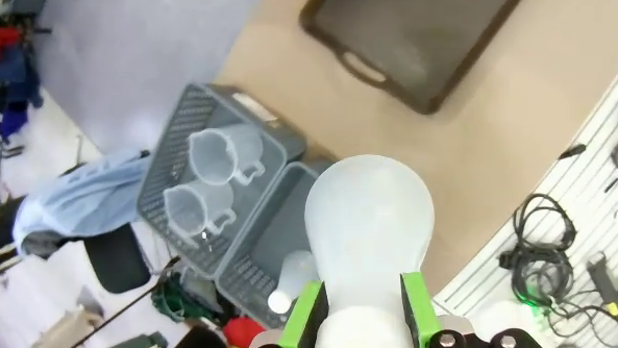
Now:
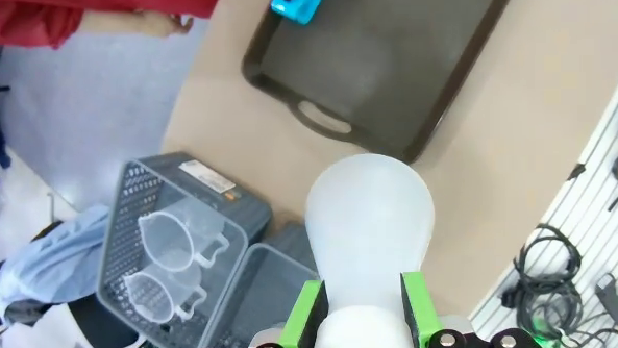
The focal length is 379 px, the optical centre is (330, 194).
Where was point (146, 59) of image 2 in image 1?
[191, 17]
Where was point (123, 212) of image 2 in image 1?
[175, 130]
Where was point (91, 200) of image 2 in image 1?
[122, 143]
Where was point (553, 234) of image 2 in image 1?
[552, 206]
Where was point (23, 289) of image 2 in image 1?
[46, 218]
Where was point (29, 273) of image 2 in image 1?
[54, 203]
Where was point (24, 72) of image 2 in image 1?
[67, 18]
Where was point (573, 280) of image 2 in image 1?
[567, 252]
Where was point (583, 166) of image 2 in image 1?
[584, 146]
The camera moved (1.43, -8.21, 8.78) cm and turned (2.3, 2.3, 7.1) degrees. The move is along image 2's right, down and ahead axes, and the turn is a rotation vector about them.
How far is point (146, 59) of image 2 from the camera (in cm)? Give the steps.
Match in image 1: (191, 17)
Lens distortion: too large to triangulate
Depth ≈ 155.1 cm
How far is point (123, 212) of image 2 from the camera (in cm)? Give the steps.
Match in image 1: (175, 130)
Lens distortion: too large to triangulate
Depth ≈ 54.5 cm
